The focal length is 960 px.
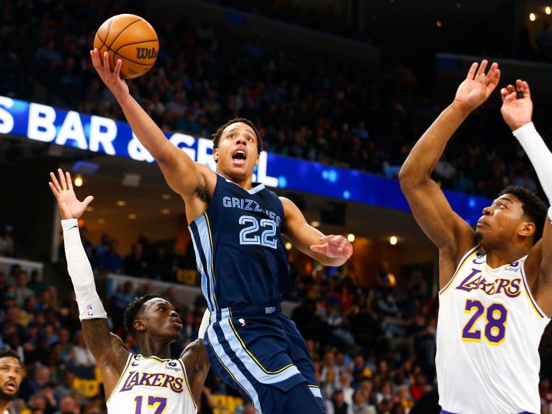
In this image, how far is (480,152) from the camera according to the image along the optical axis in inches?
964

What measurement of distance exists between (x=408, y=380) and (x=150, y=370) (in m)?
12.4

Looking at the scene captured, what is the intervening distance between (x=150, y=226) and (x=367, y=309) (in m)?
8.87

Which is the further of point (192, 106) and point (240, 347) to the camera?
point (192, 106)

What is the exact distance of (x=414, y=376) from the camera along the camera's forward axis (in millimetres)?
17383

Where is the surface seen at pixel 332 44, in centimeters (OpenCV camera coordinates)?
(165, -472, 2786)

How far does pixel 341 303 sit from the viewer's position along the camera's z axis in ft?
67.1

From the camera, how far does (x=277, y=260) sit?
5006 millimetres

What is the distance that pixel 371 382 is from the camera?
16464mm

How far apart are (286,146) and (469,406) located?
50.3ft

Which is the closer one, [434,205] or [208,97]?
[434,205]

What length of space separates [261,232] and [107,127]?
1192cm

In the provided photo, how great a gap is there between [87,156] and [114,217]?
8.67 meters

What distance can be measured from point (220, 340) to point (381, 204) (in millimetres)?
16017

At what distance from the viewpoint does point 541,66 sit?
1146 inches

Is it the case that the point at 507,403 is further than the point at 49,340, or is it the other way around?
the point at 49,340

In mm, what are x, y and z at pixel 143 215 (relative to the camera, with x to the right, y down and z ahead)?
(-3651, 241, 26432)

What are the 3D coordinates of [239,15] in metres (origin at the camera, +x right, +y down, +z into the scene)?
(-0.99, -5.16, 25.80)

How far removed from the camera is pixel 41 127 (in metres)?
15.8

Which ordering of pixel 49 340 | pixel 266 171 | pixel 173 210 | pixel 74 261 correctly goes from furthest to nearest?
pixel 173 210 > pixel 266 171 > pixel 49 340 > pixel 74 261

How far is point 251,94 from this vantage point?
21437mm

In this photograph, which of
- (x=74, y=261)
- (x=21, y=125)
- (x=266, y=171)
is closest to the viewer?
(x=74, y=261)

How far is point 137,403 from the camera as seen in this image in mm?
5625
